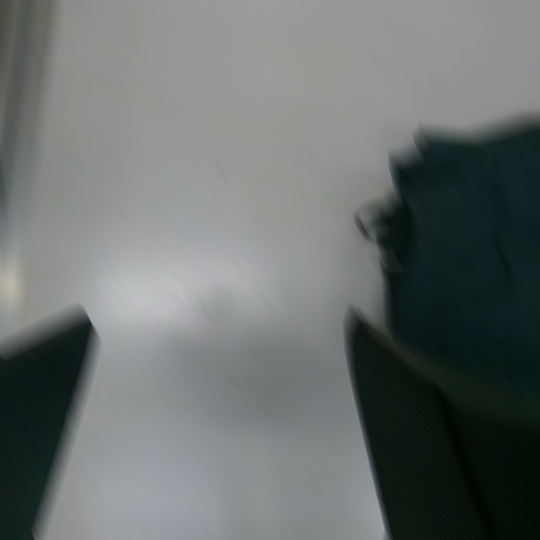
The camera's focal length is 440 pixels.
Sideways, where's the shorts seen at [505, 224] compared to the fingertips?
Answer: right by 0.219 m
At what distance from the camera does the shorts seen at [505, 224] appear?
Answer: roughly 0.347 m
